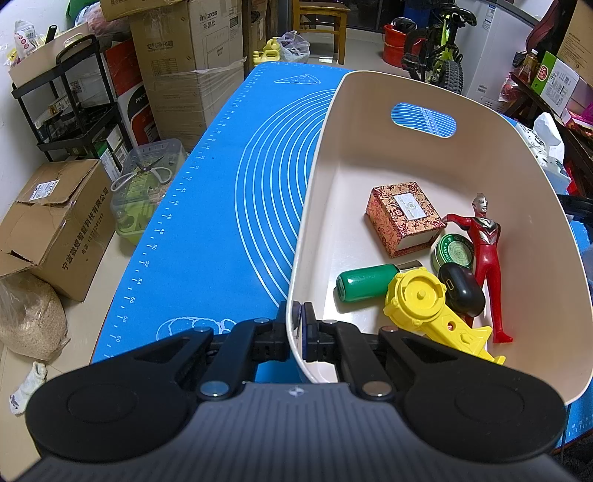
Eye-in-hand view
What distance separates the spot at (165, 318) from the camera? In millimetres, please.
~218 mm.
What's the distance to the spot at (479, 224) from the camera position? In millimetres, please.
~226 mm.
Using depth, how far is the spot at (160, 38) from the spot at (281, 276)? In millimetres, please.
~880 mm.
does the spot at (365, 46) exceed 5000 mm in distance from the camera
Answer yes or no.
No.
What is the Euclidean distance between the spot at (157, 35) and the spot at (165, 318)? In millimetres, please.
~883 mm.
From this vantage point, how far off is the spot at (157, 35)? In millimetres, please.
~608 mm.
